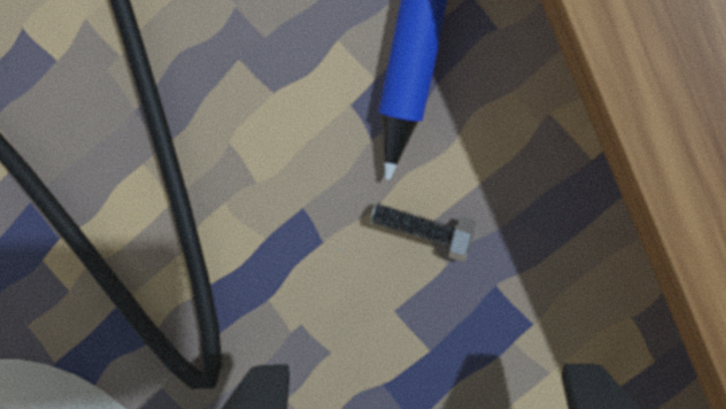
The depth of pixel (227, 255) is 17.4 centimeters.
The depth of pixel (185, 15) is 16.8 centimeters.
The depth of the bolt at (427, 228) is 15.9 centimeters.
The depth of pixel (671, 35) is 14.7 centimeters.
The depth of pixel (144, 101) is 16.8 centimeters.
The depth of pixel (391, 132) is 15.5 centimeters.
